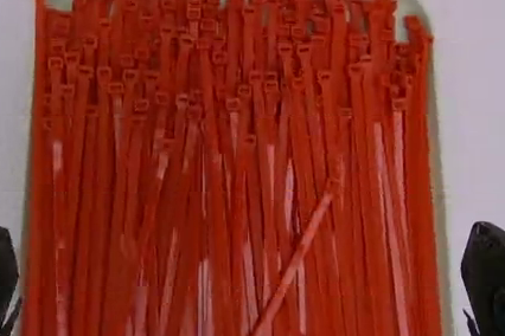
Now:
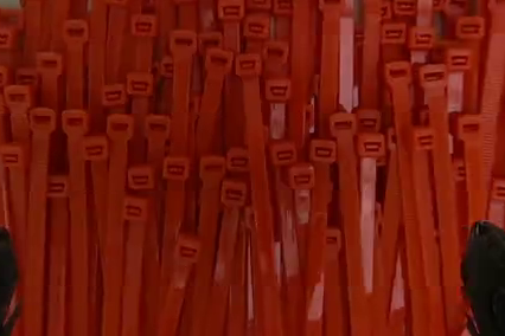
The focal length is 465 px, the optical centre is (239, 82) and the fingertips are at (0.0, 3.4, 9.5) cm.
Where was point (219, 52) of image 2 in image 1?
[187, 36]
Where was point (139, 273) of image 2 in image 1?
[138, 160]
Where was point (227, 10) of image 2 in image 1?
[191, 13]
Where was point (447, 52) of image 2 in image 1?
[311, 39]
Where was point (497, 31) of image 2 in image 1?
[336, 27]
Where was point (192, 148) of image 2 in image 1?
[171, 89]
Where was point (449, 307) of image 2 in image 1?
[317, 178]
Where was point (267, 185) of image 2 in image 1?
[213, 110]
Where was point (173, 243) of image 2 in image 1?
[159, 141]
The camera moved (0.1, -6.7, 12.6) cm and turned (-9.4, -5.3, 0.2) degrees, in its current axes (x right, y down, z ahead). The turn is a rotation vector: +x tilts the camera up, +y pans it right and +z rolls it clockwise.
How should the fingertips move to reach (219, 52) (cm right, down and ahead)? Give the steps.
Match in image 1: (187, 36)
Lens distortion: small
With the camera's turn undone = (187, 36) rotated by (9.4, 5.3, -0.2) degrees = (229, -42)
Parallax in y = -42 - 52 = -94 px
Pixels from centre = -42 - 82 = -124 px
Depth = (focal length · move down - pixels from centre · move ahead) / parallax = (465 · (-6.7) - (-124) · 12.6) / (-94) = (-3115.5 - (-1562.4)) / (-94) = -1553.1 / (-94) = 16.5 cm
Right of the camera = (x - centre x) · depth / focal length = (219 - 239) · 16.5 / 465 = -0.7 cm
Down from the camera = (y - centre y) · depth / focal length = (52 - 82) · 16.5 / 465 = -1.1 cm
Offset = (right, down, depth) - fingertips = (-0.7, -1.1, 16.5) - (0.0, 3.4, 9.5) = (-0.7, -4.5, 7.0) cm
Between the fingers? no
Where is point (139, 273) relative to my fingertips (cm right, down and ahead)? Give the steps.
Match in image 1: (138, 160)
Lens distortion: small
With the camera's turn undone = (138, 160) rotated by (9.4, 5.3, -0.2) degrees = (184, 83)
Parallax in y = 83 - 273 = -190 px
Pixels from centre = 83 - 82 = 1 px
Depth = (focal length · move down - pixels from centre · move ahead) / parallax = (465 · (-6.7) - 1 · 12.6) / (-190) = (-3115.5 - 12.6) / (-190) = -3128.1 / (-190) = 16.5 cm
Right of the camera = (x - centre x) · depth / focal length = (139 - 239) · 16.5 / 465 = -3.5 cm
Down from the camera = (y - centre y) · depth / focal length = (273 - 82) · 16.5 / 465 = 6.8 cm
Offset = (right, down, depth) - fingertips = (-3.5, 6.8, 16.5) - (0.0, 3.4, 9.5) = (-3.5, 3.4, 7.0) cm
Between the fingers? no
